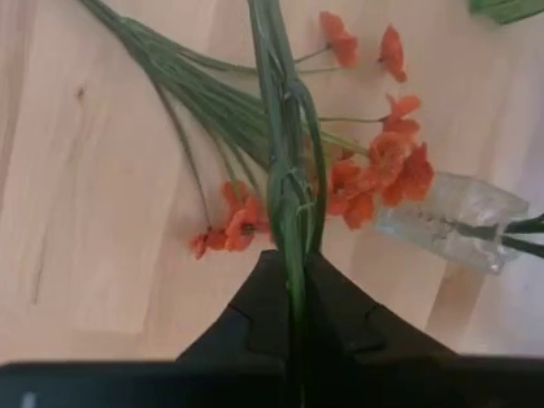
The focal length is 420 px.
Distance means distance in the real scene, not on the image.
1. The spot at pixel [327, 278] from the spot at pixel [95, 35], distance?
Approx. 8.0 inches
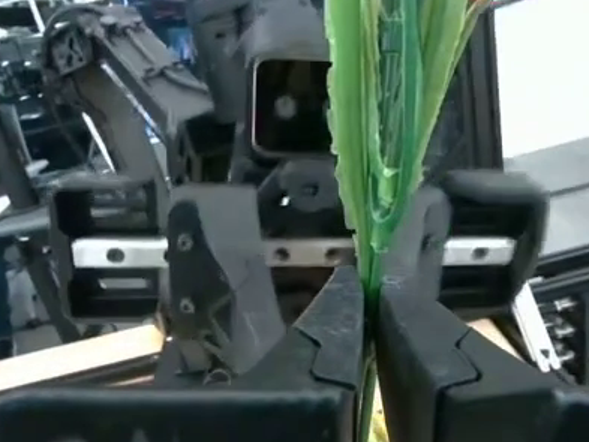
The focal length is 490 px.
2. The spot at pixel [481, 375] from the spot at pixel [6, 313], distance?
Approx. 100.7 inches
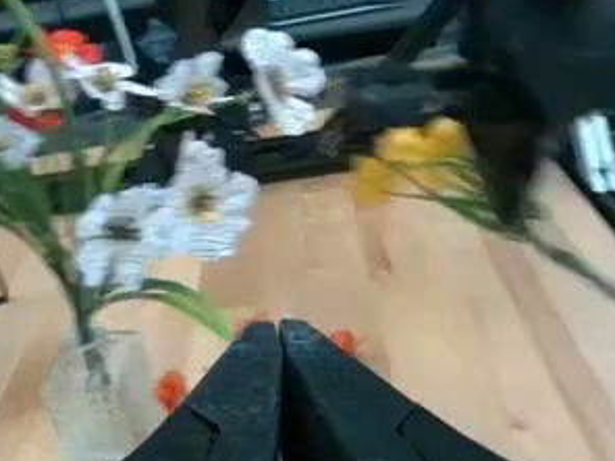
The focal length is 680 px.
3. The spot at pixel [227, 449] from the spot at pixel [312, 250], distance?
Approx. 20.8 inches
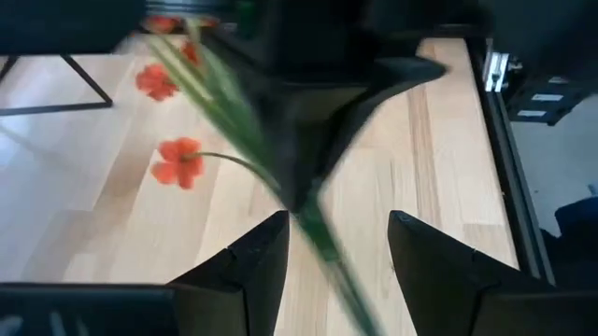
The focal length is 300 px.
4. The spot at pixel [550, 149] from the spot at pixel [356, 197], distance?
Approx. 53.5 inches
